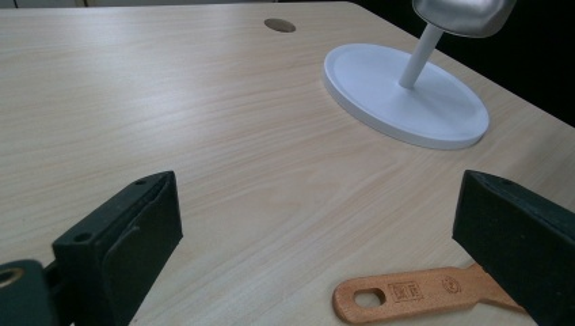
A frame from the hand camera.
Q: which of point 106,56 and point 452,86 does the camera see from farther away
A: point 452,86
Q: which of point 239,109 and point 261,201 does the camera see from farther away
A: point 239,109
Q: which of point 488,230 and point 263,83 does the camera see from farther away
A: point 263,83
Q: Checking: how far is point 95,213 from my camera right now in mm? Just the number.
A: 66
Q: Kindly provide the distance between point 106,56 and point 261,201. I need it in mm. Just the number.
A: 229
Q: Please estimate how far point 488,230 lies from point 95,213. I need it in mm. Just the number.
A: 99
